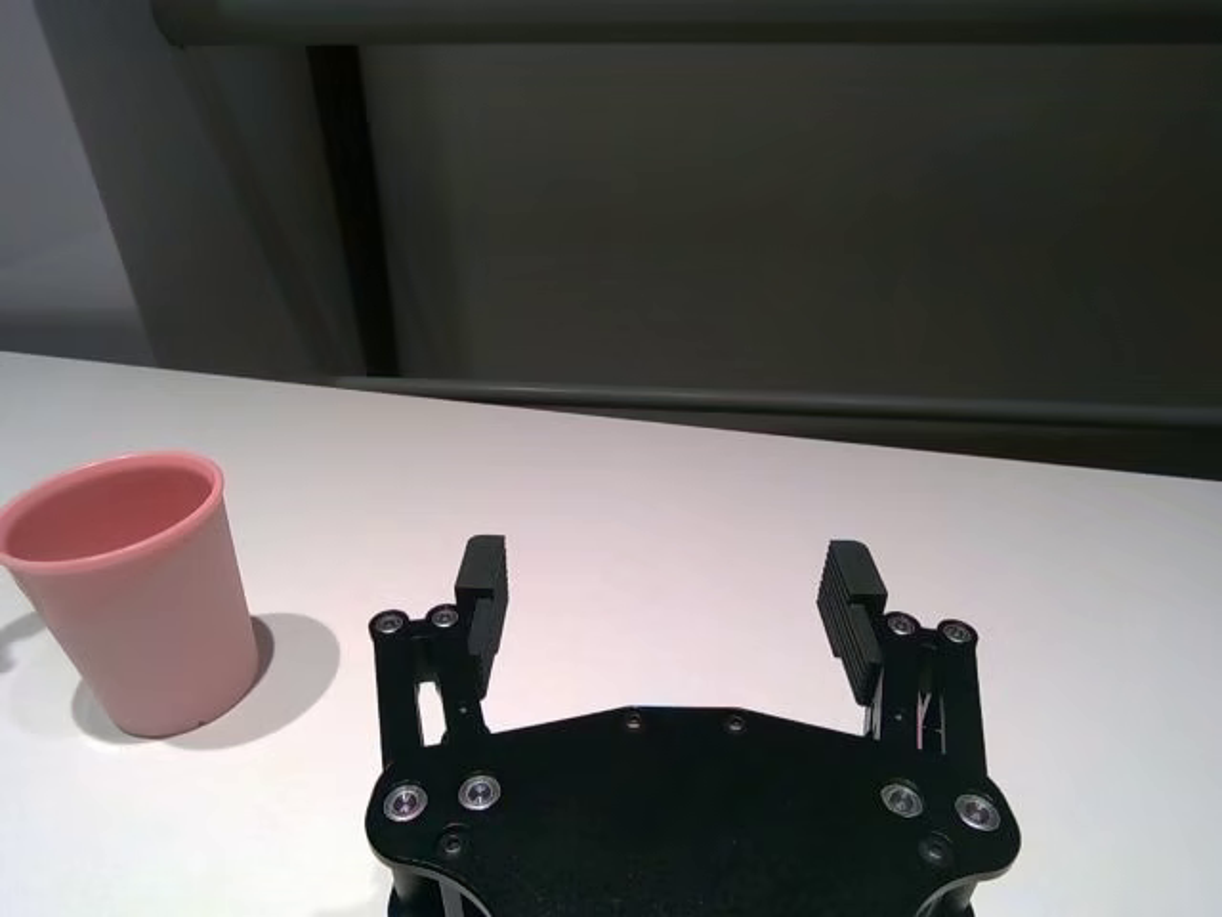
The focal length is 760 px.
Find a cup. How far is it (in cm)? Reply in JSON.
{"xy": [167, 583], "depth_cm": 23.5}
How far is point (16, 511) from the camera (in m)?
0.24
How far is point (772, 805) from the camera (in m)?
0.10
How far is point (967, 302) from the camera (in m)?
0.87
